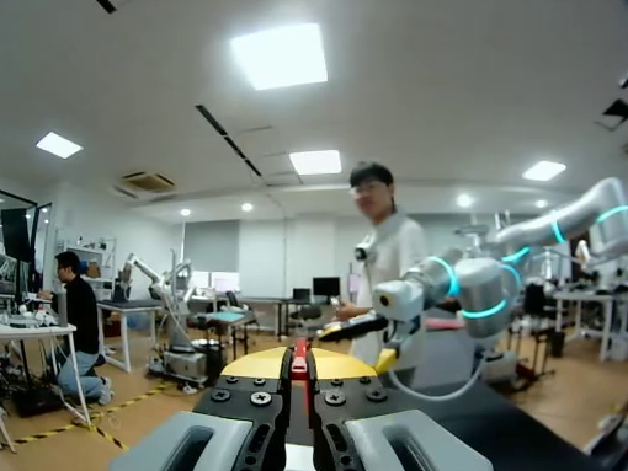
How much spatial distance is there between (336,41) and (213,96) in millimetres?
1132

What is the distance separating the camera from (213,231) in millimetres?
5520

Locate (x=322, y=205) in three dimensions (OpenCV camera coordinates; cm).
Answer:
(14.9, -54.5, 480.3)

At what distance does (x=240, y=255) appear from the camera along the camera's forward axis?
5395mm

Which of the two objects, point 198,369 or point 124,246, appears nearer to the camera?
point 198,369

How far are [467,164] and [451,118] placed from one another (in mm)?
1277

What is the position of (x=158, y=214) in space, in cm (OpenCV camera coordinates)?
(-323.1, -44.4, 473.4)

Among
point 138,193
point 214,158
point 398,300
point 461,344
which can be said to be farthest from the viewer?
point 138,193

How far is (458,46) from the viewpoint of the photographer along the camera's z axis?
1283 mm

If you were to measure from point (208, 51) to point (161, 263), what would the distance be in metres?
4.910

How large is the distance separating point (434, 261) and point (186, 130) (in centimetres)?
267.8

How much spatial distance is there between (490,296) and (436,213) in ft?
16.388

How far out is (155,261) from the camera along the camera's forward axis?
4878mm

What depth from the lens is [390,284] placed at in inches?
18.94

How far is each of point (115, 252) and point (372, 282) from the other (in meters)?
4.864

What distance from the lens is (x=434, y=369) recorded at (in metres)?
1.524

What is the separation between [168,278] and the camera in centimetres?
283.3

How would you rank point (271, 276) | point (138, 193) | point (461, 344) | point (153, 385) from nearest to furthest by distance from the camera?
1. point (461, 344)
2. point (153, 385)
3. point (138, 193)
4. point (271, 276)

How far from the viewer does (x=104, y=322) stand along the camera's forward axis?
2.729m

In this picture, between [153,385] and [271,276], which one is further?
[271,276]

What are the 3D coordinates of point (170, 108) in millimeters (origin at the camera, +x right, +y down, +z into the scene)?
(-1316, -1187, 1949)

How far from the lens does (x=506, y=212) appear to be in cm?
418.3

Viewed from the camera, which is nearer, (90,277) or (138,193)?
(90,277)
